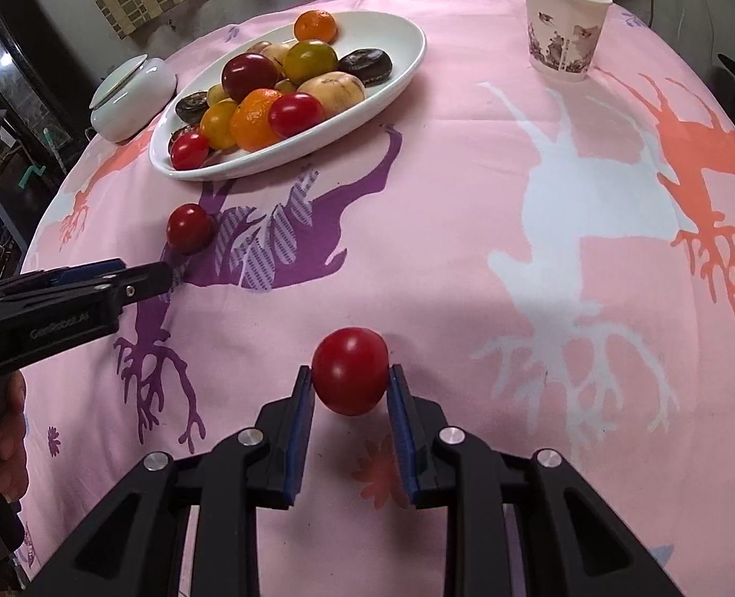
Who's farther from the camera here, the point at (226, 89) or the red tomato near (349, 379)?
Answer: The point at (226, 89).
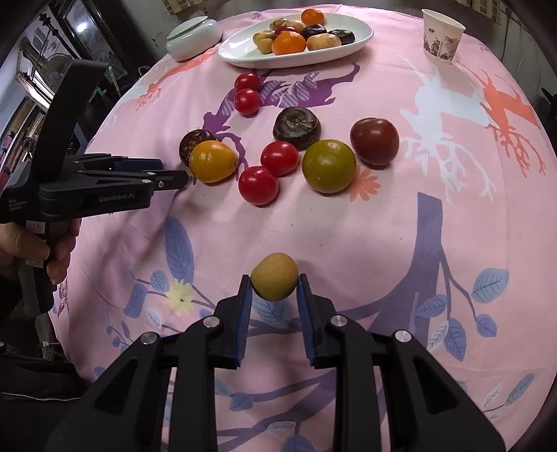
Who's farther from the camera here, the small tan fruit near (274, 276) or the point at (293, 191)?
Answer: The point at (293, 191).
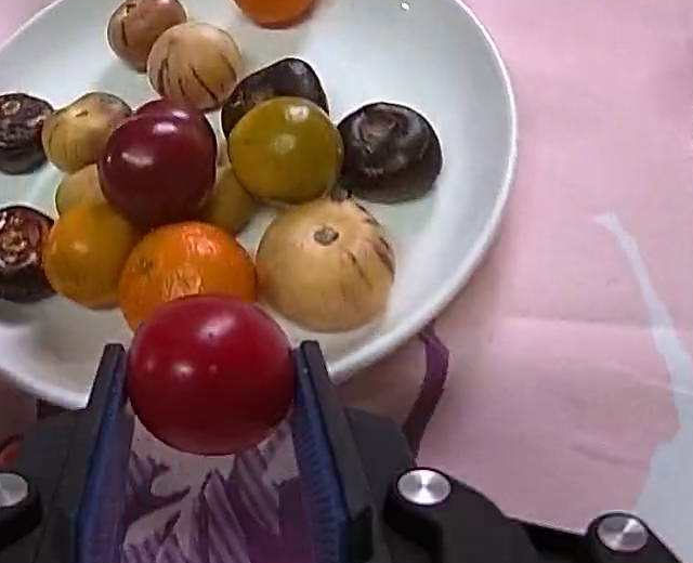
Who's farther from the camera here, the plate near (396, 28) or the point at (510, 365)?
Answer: The plate near (396, 28).
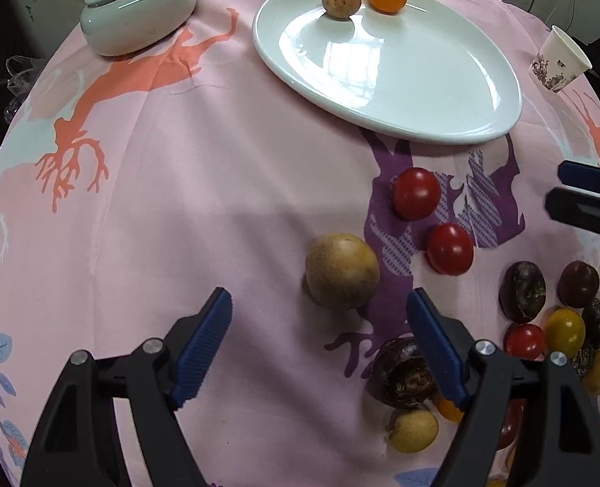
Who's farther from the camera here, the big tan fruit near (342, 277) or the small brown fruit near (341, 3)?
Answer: The small brown fruit.
